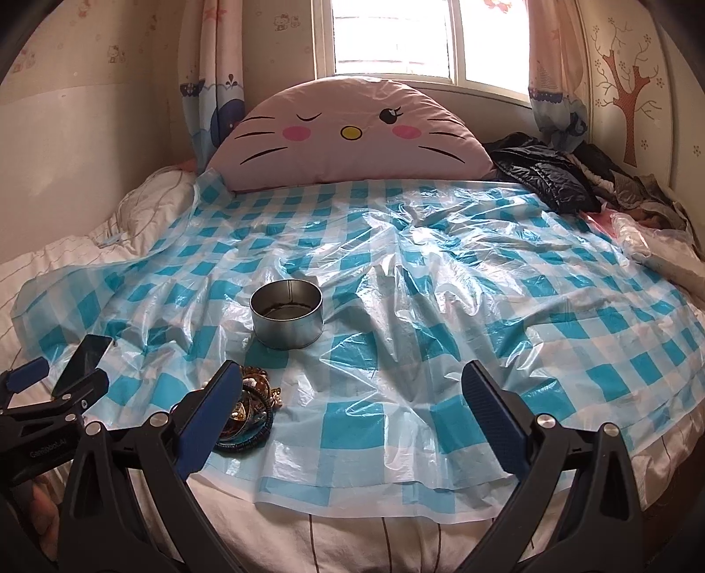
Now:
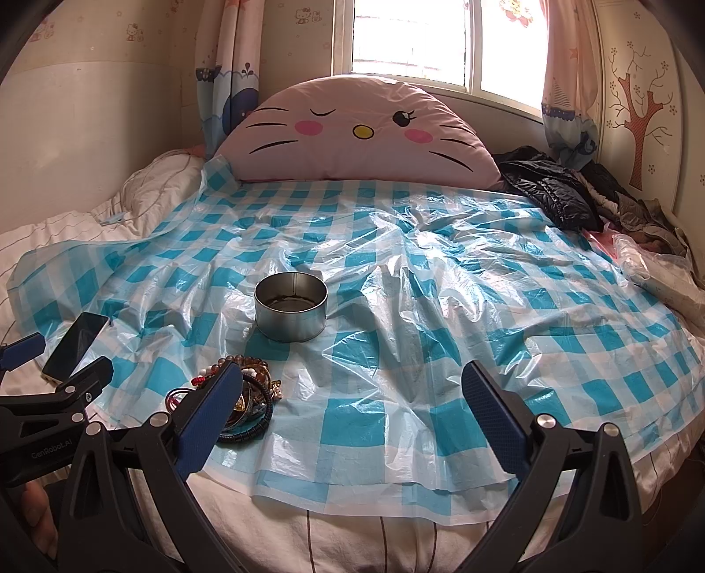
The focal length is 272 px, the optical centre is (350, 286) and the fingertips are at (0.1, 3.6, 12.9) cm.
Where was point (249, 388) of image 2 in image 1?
[250, 398]
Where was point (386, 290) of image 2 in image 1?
[381, 290]
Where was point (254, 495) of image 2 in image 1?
[257, 501]
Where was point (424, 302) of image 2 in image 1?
[420, 299]
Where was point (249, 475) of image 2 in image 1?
[252, 483]
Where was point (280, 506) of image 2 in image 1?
[282, 512]
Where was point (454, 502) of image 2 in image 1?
[457, 499]
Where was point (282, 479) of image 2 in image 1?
[284, 485]
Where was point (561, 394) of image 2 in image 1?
[564, 383]
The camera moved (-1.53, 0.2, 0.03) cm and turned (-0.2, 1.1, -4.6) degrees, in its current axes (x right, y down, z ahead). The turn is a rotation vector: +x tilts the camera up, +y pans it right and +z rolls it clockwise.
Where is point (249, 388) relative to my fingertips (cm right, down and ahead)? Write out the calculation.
In image 1: (250, 398)
Lens distortion: too large to triangulate
Depth by eye ≈ 24.4 cm
Right of the camera ≈ -10.0 cm
Down from the camera ≈ 10.1 cm
Offset = (right, down, depth) - fingertips = (-10.0, 10.1, 24.4) - (0.1, 3.6, 12.9) = (-10.1, 6.5, 11.5) cm
If I closed now, would that point be between the fingertips? no
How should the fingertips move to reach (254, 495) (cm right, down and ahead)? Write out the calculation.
In image 1: (257, 501)
Lens distortion: too large to triangulate
Depth by eye ≈ 15.0 cm
Right of the camera ≈ -7.2 cm
Down from the camera ≈ 15.6 cm
Offset = (right, down, depth) - fingertips = (-7.2, 15.6, 15.0) - (0.1, 3.6, 12.9) = (-7.3, 12.0, 2.1) cm
If I closed now, would that point be between the fingertips? no
